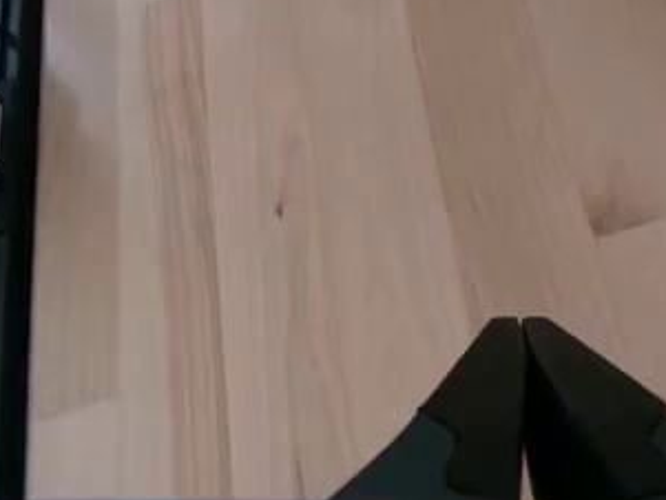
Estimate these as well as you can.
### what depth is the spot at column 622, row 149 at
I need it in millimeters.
224 millimeters

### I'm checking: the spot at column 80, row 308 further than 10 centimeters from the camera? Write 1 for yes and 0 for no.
1

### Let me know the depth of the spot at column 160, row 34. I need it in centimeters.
34.2 centimeters

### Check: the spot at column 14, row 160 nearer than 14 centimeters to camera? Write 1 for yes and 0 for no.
0

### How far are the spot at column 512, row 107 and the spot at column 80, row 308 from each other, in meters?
0.194 meters

